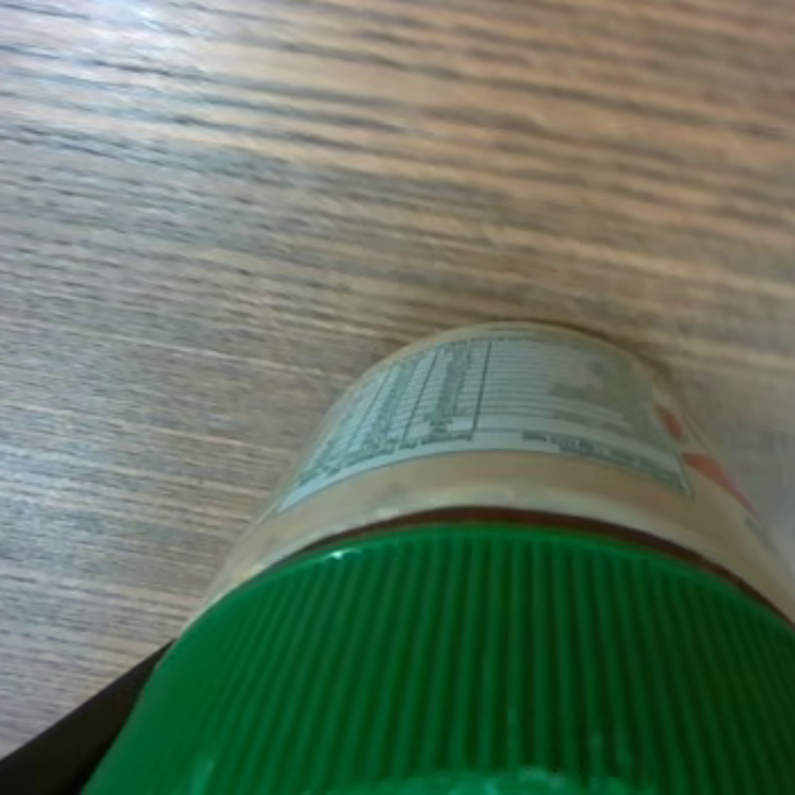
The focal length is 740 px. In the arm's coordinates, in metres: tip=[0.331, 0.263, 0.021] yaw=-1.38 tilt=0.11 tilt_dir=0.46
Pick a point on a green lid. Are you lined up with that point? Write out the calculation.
Green lid: at (465, 657)
Going straight down, the gripper lands at: (506, 530)
Offset right in the picture ≈ -0.001 m
Offset up in the picture ≈ 0.028 m, after correcting for the viewing angle (in raw pixels, the point is below the landing spot)
Picture right, in the arm's axes = (cos(yaw), sin(yaw)) = (cos(-1.38), sin(-1.38)) = (0.190, -0.982)
Picture up, in the arm's axes = (-sin(yaw), cos(yaw)) = (0.982, 0.190)
Move = offset right · picture right + offset up · picture up = -0.001 · (0.190, -0.982) + 0.028 · (0.982, 0.190) = (0.027, 0.006) m
Goal = tip + move = (0.331, 0.263) + (0.027, 0.006) = (0.358, 0.269) m
Length of the move = √(0.027² + 0.006²) = 0.028 m
Lined up (within 0.02 m)? 0.028 ≥ 0.02, so no
